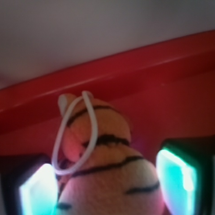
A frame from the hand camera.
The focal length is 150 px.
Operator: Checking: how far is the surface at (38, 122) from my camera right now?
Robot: Depth: 83mm.
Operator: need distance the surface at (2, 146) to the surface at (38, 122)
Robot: Around 25mm, point to point.
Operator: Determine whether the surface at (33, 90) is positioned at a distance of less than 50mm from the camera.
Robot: nope
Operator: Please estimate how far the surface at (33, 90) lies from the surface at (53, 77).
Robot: Around 12mm, point to point.
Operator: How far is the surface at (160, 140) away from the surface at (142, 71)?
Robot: Straight line: 40mm.
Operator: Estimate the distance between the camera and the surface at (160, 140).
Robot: I'd estimate 84mm.
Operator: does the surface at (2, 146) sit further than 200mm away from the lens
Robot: nope
